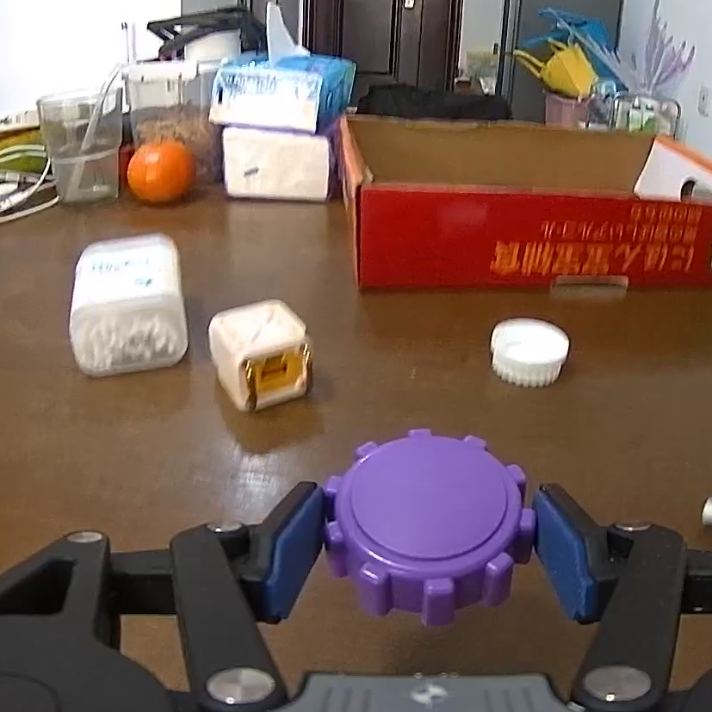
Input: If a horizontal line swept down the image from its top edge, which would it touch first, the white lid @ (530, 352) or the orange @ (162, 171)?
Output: the orange
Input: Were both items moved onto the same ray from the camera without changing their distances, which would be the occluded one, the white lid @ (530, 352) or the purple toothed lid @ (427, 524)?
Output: the white lid
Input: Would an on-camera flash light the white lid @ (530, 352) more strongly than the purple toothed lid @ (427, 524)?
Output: no
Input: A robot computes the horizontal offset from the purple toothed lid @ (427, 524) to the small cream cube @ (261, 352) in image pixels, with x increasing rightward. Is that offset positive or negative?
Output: negative
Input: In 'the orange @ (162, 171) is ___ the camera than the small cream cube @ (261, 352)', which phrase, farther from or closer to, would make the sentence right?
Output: farther from
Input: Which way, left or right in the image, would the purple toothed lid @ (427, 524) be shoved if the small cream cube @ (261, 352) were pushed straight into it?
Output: right
